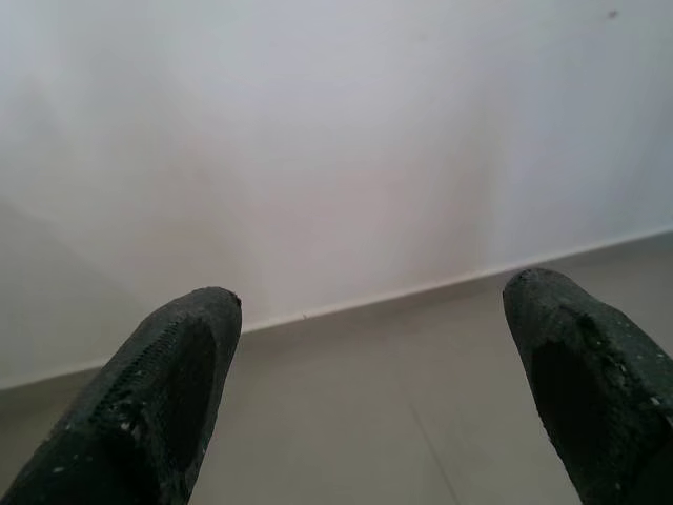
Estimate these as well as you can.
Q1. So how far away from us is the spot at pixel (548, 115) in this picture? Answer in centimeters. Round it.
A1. The camera is separated from the spot at pixel (548, 115) by 86 cm.

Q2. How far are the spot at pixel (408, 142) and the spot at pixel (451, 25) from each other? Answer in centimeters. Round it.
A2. The direct distance between the spot at pixel (408, 142) and the spot at pixel (451, 25) works out to 21 cm.

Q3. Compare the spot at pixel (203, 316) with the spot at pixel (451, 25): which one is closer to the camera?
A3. Measured from the camera, the closer of the spot at pixel (203, 316) and the spot at pixel (451, 25) is the spot at pixel (203, 316).

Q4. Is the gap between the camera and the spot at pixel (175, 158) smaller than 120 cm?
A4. yes

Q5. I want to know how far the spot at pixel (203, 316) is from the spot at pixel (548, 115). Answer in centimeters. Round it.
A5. Taking depth into account, the spot at pixel (203, 316) and the spot at pixel (548, 115) are 95 cm apart.

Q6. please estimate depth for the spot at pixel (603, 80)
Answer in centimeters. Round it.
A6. As far as I can tell, the spot at pixel (603, 80) is 85 cm from the camera.

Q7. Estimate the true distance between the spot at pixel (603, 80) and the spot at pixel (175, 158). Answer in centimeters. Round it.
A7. The distance from the spot at pixel (603, 80) to the spot at pixel (175, 158) is 85 cm.

